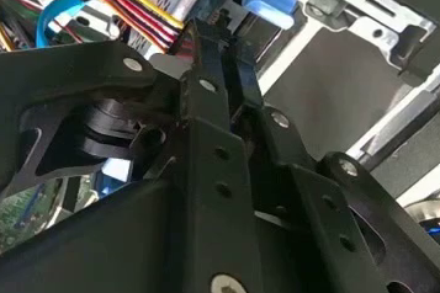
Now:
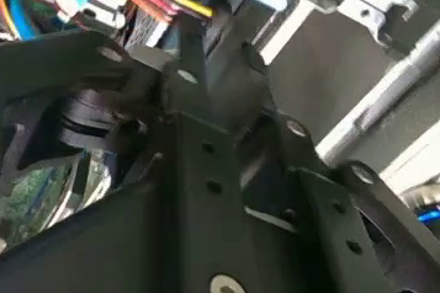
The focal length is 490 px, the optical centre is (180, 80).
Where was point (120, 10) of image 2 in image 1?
[114, 20]
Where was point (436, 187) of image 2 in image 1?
[437, 203]
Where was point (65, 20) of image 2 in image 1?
[57, 30]
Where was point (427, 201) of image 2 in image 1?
[427, 217]
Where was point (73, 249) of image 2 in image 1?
on the gripper
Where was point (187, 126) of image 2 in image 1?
moved
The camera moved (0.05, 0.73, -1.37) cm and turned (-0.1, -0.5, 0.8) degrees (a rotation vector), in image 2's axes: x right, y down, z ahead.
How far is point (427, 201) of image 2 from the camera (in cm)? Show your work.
Same point in image 1: (427, 217)
Lens distortion: small
With the camera's turn undone = (427, 217) rotated by (0.1, 0.5, -0.8) degrees = (434, 213)
Parallax in y = 213 − 201 = 12 px
Pixels from centre = 213 − 80 = 133 px
Depth = (focal length × move down − pixels from centre × move ahead) ÷ parallax = (490 × 0.73 − 133 × (-1.37)) ÷ 12 = (357.7 − (-182.21)) ÷ 12 = 539.91 ÷ 12 = 45.0 cm
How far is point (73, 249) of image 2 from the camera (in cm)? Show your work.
Same point in image 1: it moves with the camera, so can't triangulate
Depth ≈ 7.0 cm
